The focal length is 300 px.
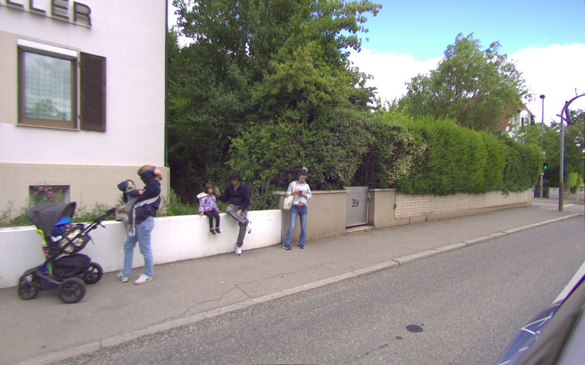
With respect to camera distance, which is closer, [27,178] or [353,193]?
[27,178]

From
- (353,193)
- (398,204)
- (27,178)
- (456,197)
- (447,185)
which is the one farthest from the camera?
(456,197)

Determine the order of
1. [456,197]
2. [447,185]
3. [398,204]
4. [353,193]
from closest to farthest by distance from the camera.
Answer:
[353,193], [398,204], [447,185], [456,197]

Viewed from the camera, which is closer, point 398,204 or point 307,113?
point 307,113

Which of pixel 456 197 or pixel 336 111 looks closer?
pixel 336 111

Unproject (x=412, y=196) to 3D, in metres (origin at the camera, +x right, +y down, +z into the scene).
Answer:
(3.84, 0.53, 9.38)

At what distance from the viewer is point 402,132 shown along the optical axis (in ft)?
27.0

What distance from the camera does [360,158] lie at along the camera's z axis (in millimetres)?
8873

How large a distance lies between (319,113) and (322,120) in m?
0.17

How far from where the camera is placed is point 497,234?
821 centimetres

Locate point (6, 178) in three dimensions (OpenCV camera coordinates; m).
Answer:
(-5.44, -0.01, 5.83)

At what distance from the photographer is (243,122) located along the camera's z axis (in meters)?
7.26

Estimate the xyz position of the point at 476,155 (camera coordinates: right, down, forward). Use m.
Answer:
(6.83, -0.83, 11.01)

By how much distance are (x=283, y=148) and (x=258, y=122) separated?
0.87 m

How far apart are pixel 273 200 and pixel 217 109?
2819 millimetres

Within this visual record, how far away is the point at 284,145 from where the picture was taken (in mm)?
6327

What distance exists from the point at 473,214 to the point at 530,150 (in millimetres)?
6700

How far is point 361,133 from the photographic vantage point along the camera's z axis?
7.26 metres

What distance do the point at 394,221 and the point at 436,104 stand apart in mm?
9409

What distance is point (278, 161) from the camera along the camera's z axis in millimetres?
6416

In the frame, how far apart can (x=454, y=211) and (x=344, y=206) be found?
6180 mm

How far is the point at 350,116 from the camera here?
7.00 metres

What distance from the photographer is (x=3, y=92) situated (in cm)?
581
